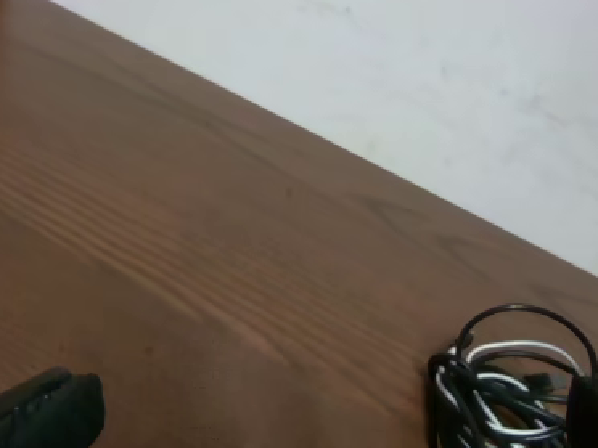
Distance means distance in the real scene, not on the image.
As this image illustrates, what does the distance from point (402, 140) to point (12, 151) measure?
14.54 inches

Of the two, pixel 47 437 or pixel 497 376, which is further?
pixel 497 376

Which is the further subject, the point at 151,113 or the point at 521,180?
the point at 521,180

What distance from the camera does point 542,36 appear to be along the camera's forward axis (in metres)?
0.48

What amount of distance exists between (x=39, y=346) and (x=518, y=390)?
0.946ft

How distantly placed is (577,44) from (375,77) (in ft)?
0.66

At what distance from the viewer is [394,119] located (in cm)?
56.1

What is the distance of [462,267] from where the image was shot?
483mm

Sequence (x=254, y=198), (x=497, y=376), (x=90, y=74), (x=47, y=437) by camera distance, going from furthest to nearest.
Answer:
(x=90, y=74) > (x=254, y=198) > (x=497, y=376) > (x=47, y=437)

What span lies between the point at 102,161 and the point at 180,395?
21.3 cm

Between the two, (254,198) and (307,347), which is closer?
(307,347)

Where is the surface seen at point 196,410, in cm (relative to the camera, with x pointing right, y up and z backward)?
(-5.2, -9.6, -27.4)

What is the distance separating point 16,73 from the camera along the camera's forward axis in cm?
47.0

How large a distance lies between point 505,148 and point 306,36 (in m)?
0.24

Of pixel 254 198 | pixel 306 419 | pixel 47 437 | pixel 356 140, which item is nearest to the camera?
pixel 47 437

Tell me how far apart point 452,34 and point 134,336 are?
16.08 inches

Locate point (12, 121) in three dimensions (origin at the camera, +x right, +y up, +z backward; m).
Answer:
(-0.218, 0.079, -0.413)

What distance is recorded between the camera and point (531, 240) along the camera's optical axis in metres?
0.57

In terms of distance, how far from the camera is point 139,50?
60.4 cm

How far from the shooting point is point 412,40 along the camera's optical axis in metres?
0.52

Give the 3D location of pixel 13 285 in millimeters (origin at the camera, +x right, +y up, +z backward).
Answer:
(-154, -33, -295)

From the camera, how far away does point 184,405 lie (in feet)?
0.90

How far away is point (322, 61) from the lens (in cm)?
55.6
